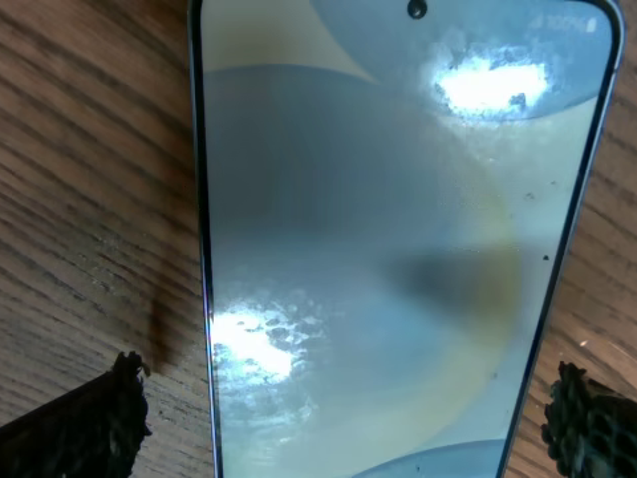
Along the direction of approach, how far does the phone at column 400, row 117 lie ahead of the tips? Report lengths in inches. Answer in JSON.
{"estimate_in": 0.6}
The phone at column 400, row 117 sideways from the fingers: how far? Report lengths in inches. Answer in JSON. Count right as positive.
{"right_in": 0.4}
